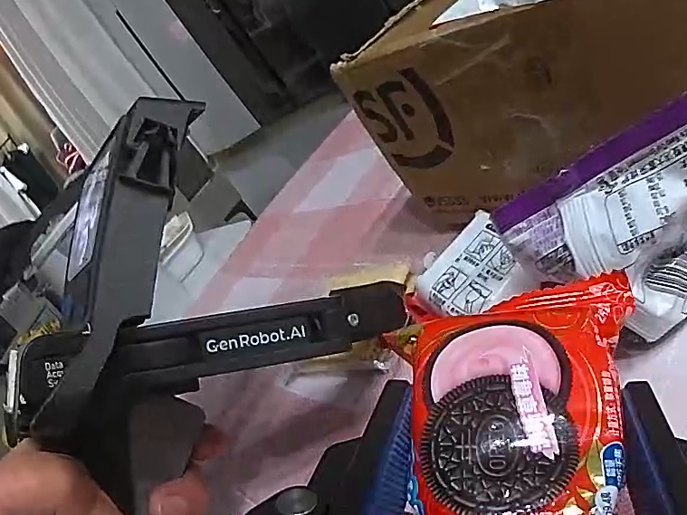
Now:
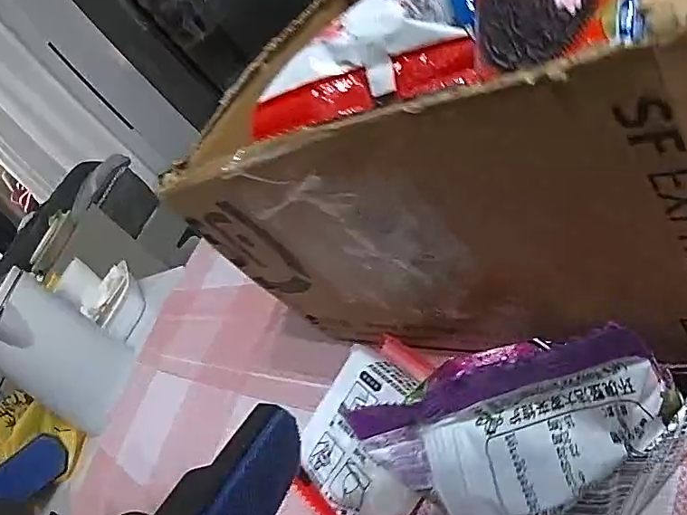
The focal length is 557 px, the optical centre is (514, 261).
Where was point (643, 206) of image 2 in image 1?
out of view
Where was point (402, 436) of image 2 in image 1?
[541, 217]
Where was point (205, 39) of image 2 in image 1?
[271, 28]
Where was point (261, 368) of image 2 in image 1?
[362, 259]
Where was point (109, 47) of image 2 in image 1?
[176, 22]
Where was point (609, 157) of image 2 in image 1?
out of view
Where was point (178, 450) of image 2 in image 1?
hidden
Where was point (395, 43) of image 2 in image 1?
out of view
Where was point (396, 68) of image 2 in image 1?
hidden
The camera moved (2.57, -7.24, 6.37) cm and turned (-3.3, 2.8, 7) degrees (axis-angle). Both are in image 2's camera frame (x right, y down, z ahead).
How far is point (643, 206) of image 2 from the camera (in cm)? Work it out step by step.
In image 1: out of view, so can't triangulate
Estimated depth ~ 10.9 cm
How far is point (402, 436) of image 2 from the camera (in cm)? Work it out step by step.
In image 1: (541, 217)
Lens distortion: too large to triangulate
Estimated depth ~ 13.1 cm
